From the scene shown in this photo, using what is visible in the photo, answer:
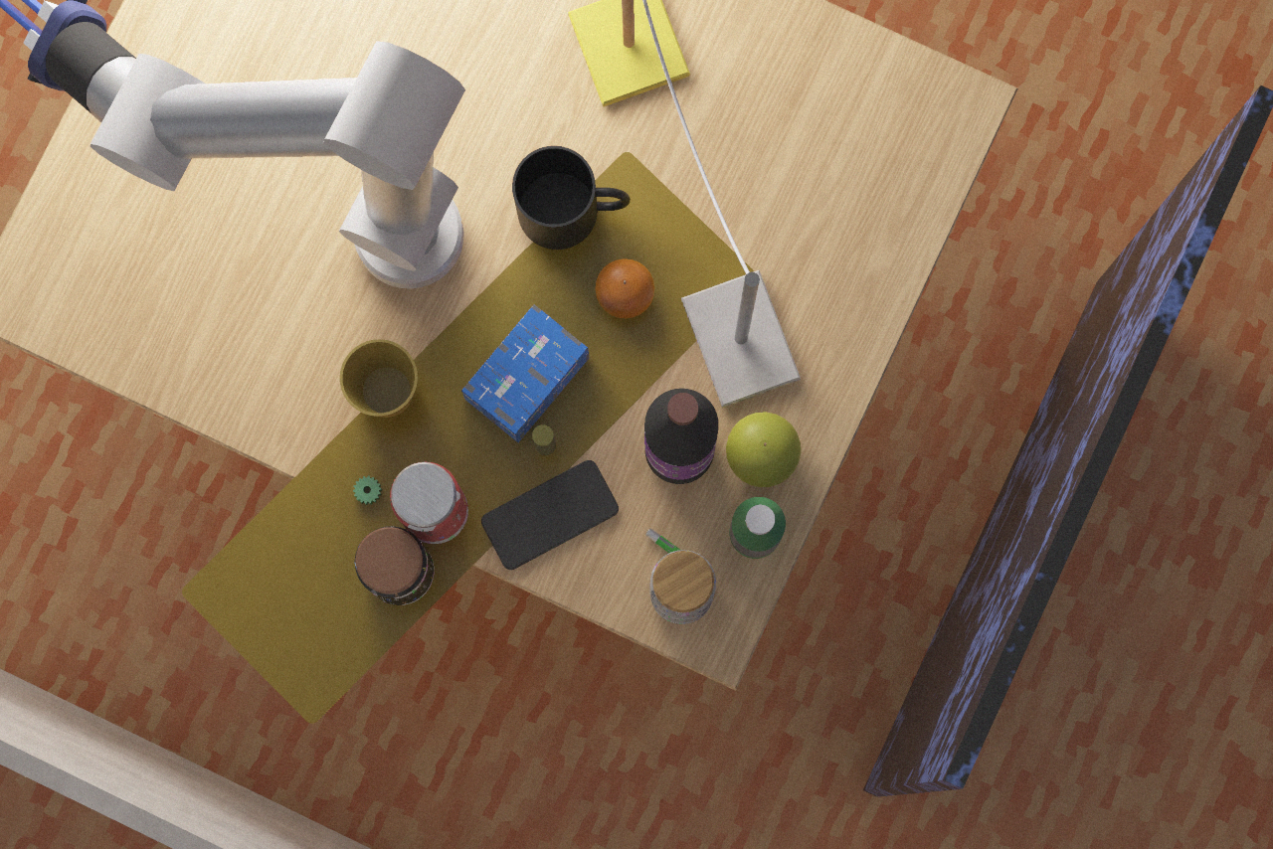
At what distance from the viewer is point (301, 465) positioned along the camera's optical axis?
2.904 m

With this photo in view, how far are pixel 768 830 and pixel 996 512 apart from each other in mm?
516

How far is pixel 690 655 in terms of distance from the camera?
9.420 feet

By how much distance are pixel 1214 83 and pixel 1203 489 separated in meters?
0.565

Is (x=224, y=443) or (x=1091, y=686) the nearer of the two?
(x=224, y=443)

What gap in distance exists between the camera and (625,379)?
9.564 feet

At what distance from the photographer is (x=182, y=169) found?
253.6 cm

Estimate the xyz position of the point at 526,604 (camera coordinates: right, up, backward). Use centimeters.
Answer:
(-14.7, -24.1, -355.7)

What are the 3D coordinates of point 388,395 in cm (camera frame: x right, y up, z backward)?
(-27.2, 3.2, -291.0)

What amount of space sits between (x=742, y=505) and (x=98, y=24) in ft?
2.690

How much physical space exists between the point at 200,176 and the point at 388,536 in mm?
491

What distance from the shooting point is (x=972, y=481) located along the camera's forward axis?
140.89 inches

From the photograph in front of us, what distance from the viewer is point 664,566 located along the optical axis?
8.987 feet

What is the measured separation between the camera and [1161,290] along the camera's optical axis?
267.5cm

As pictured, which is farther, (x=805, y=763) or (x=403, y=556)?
(x=805, y=763)

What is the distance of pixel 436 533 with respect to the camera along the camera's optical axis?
2.789m

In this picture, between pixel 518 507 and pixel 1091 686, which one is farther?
pixel 1091 686
